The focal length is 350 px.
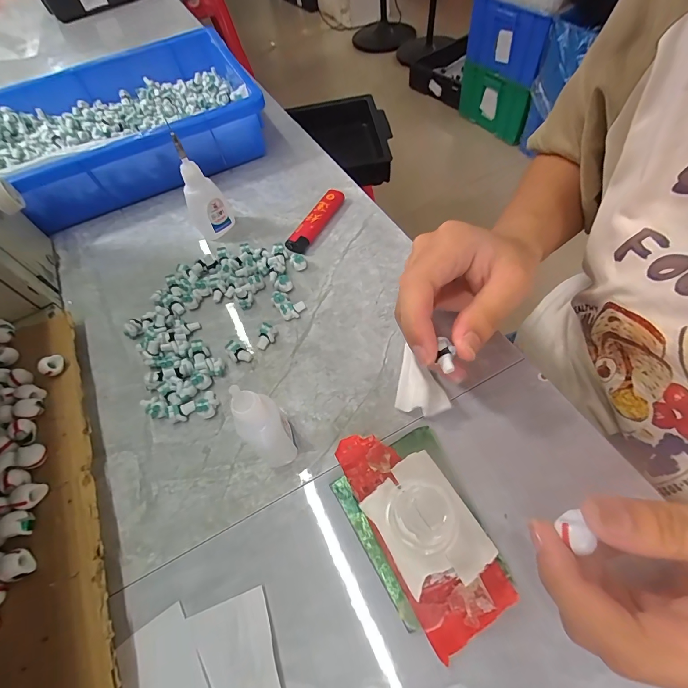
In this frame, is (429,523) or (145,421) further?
(145,421)

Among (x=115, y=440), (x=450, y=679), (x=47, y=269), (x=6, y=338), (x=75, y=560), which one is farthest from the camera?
(x=47, y=269)

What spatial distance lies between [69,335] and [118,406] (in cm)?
7.2

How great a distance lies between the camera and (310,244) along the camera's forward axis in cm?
31.1

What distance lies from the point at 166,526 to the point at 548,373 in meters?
0.354

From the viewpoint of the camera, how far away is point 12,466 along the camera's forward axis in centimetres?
21.0

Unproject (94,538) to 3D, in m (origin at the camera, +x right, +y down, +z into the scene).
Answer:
(-0.134, 0.105, 0.189)

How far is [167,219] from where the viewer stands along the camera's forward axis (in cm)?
35.8

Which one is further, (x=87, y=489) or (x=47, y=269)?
(x=47, y=269)

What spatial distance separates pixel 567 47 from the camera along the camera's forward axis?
123.3 centimetres

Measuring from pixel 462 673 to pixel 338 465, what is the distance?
10.8 cm

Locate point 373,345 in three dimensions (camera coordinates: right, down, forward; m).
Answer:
(0.021, 0.001, 0.252)

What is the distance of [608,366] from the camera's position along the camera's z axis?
0.277 meters

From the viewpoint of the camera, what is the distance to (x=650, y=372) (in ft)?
0.799

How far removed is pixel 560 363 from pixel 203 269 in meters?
0.350

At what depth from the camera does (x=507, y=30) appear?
4.703 feet

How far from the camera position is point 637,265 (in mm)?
218

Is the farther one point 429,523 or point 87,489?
point 87,489

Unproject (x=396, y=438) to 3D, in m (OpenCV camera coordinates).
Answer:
(0.032, 0.058, 0.214)

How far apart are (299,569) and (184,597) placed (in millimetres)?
62

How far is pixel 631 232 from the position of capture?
220 millimetres

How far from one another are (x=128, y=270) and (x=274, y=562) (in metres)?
0.280

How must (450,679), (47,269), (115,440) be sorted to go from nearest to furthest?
(450,679), (115,440), (47,269)
